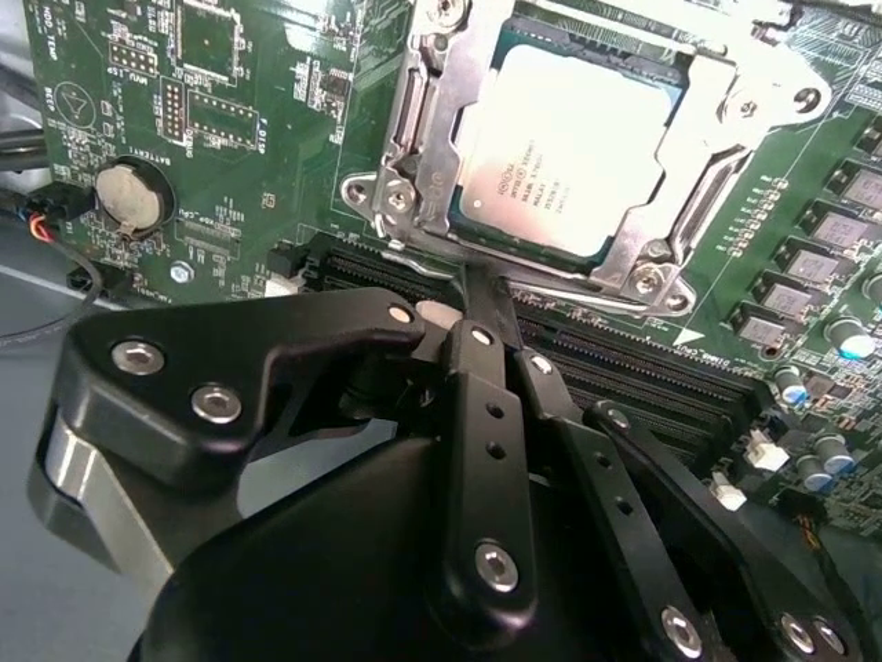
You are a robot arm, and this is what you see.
required jaw opening for the cpu at (x=565, y=145) = 0.05 m.
